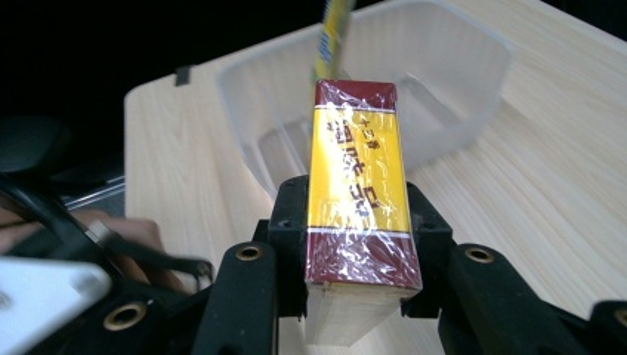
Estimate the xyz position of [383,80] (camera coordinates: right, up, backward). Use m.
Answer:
(0.085, 0.117, -0.386)

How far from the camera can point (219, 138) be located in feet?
1.252

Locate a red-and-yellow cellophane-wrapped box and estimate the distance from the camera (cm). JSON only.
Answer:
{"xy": [360, 200], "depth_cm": 7.6}

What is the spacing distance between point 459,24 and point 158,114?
37.1 cm

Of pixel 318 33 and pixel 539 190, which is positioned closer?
pixel 539 190

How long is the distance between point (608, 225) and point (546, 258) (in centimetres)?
6.1

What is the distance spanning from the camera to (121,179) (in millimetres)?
1253

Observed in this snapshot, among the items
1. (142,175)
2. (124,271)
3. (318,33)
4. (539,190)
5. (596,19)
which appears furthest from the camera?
(596,19)

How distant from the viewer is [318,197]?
7.7 cm

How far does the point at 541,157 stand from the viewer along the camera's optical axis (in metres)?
0.301

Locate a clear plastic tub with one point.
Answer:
(450, 95)

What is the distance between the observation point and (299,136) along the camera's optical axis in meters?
0.361

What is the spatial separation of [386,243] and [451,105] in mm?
327

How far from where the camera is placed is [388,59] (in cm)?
36.8

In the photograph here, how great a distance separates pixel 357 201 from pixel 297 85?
0.292 meters

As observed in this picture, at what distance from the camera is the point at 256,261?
68 millimetres

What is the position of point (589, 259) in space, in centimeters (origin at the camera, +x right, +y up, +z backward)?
(20.8, -6.2, -24.0)

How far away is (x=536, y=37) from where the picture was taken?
0.409 metres

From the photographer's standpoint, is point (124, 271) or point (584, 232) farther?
point (584, 232)
